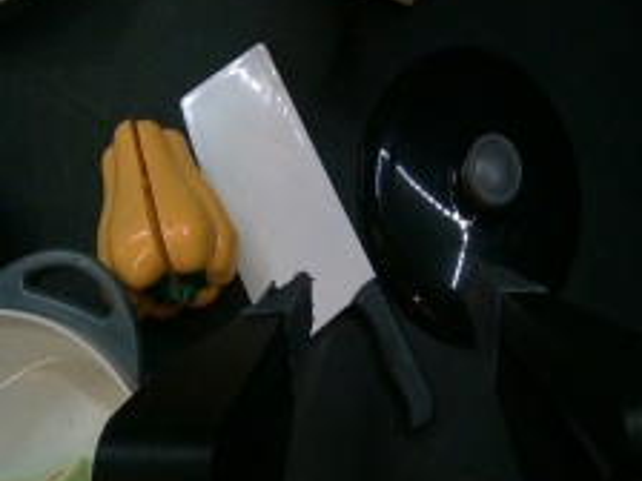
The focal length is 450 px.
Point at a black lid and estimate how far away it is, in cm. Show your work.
Position in the image: (474, 184)
Opposite edges: (368, 243), (564, 130)
Size in the image = √((564 - 368)² + (243 - 130)²) = 226 px
Real size ≈ 10.7 cm
Distance from the camera = focal length · real size / size in the image = 450 · 10.7 / 226 = 21.3 cm
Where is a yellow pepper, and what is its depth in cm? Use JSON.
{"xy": [156, 213], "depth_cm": 16.1}
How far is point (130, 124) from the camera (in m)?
0.176
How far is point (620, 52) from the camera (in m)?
0.240
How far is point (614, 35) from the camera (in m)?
0.241
